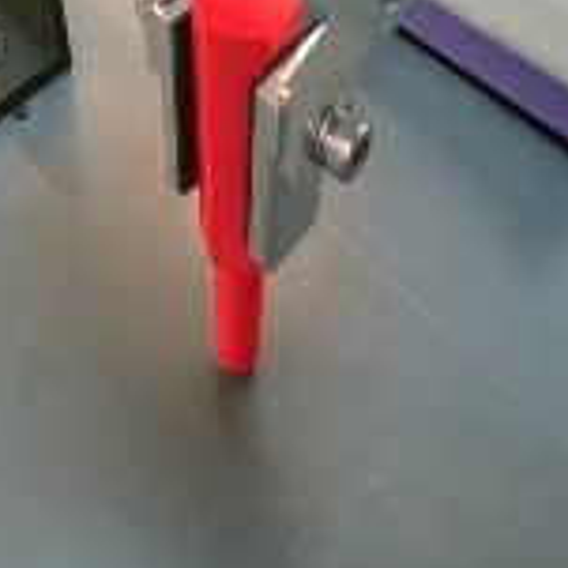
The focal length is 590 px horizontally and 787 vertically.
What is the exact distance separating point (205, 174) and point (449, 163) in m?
0.137

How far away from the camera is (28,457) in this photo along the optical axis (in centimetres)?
17.6

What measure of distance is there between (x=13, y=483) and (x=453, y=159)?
193 mm

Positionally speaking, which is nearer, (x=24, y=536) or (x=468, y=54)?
(x=24, y=536)

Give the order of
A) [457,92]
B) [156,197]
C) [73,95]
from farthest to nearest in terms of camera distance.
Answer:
[457,92] → [73,95] → [156,197]

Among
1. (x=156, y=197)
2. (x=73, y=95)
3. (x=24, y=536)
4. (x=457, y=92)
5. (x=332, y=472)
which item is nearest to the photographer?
(x=24, y=536)

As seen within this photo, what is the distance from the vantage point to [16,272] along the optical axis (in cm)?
20.7

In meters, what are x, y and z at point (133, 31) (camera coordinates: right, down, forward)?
(-0.072, -0.090, 0.275)

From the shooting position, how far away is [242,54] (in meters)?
0.124

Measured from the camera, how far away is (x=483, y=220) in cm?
24.0

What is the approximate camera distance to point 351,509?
0.181m

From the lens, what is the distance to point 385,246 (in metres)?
0.229

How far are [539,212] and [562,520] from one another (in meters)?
0.096

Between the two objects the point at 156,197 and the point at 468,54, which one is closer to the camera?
the point at 156,197

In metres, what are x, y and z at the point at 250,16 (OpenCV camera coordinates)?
(-0.007, -0.042, 0.124)

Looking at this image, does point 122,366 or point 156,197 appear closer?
point 122,366

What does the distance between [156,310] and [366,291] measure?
0.076 metres

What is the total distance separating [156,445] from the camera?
0.600ft

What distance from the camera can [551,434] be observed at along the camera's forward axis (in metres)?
0.200

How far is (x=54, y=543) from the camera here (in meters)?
0.165

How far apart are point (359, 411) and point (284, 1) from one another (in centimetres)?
10.6

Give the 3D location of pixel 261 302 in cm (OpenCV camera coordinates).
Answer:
(-0.7, 0.5, 18.6)

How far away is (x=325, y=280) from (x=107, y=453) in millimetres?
91
